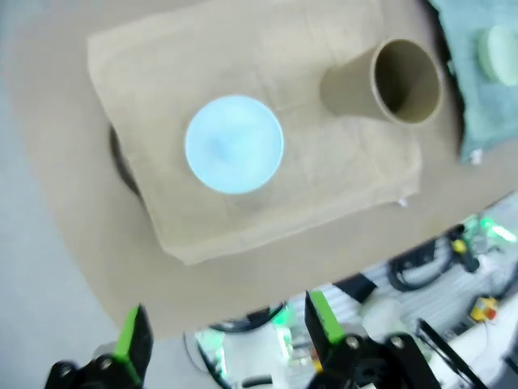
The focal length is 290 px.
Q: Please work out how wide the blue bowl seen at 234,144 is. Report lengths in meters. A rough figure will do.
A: 0.12
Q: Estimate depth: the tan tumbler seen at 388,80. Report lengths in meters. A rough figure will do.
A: 0.30
